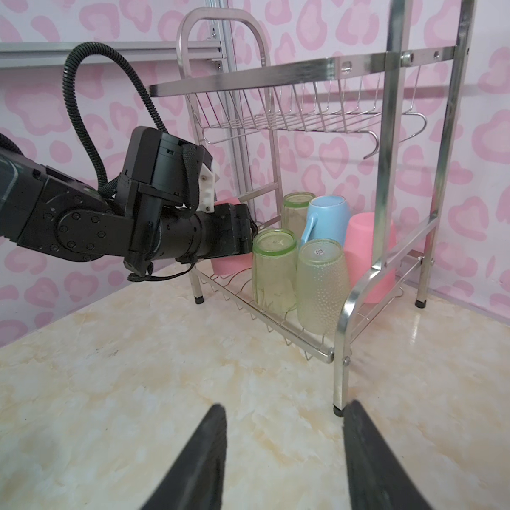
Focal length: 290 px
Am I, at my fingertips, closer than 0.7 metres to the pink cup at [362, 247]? yes
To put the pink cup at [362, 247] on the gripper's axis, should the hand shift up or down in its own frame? down
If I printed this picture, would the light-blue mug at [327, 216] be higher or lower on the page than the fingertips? higher
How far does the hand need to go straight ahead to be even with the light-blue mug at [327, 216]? 351 millimetres
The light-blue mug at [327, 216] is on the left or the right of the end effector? right
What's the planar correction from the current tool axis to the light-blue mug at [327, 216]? right: 74 millimetres, down: 57 millimetres
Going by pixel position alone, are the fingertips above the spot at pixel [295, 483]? yes
